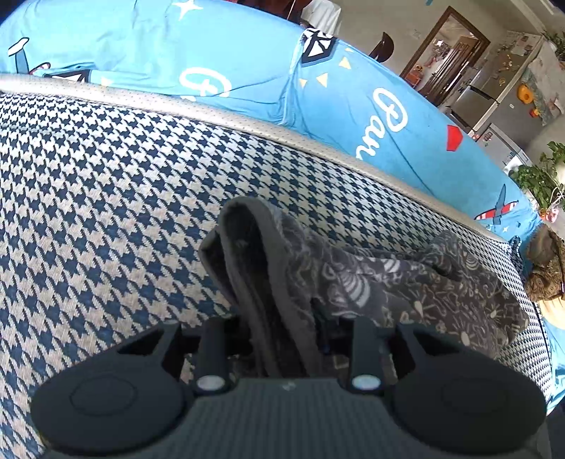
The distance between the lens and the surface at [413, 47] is 2.717 m.
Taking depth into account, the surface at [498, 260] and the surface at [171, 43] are 0.839 m apart.
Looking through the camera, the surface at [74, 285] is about 0.154 m away.
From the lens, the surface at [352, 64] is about 0.330 m away.
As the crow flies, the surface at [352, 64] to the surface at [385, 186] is 0.218 m.
